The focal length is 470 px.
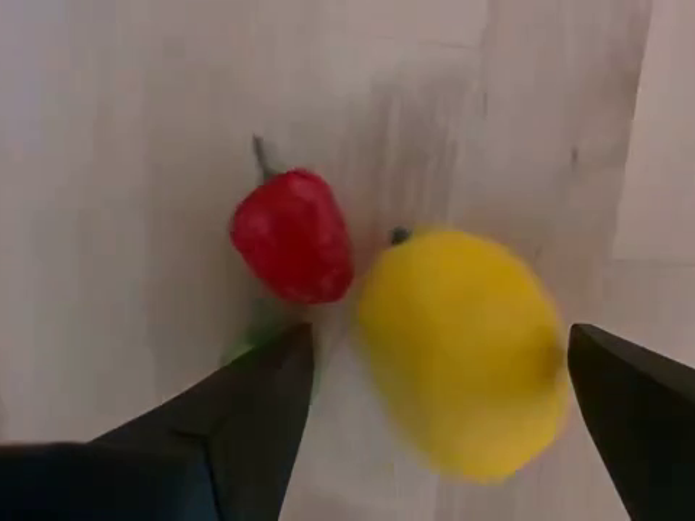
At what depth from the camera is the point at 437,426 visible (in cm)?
10.6

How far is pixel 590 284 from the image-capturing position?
14.0cm

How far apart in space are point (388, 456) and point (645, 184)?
0.119 m

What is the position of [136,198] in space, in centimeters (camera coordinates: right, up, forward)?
(-6.0, 1.8, 14.1)

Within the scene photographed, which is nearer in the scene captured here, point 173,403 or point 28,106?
point 173,403

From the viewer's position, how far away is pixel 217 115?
0.135 m

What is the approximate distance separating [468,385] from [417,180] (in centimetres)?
6.2

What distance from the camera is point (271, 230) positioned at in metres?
0.118

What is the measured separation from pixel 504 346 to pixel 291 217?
0.059m

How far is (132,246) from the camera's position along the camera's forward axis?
0.144m

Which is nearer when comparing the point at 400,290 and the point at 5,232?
the point at 400,290

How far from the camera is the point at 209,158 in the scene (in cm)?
13.7

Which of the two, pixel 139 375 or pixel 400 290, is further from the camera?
pixel 139 375

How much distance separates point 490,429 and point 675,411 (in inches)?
1.81

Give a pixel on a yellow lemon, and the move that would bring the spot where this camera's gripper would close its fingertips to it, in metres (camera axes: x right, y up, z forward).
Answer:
(465,352), offset (0.005, -0.002, -0.004)

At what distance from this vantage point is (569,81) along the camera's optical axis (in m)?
0.129

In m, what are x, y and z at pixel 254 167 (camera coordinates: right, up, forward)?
(-0.026, 0.027, 0.137)

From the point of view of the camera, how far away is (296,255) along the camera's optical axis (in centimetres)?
11.9
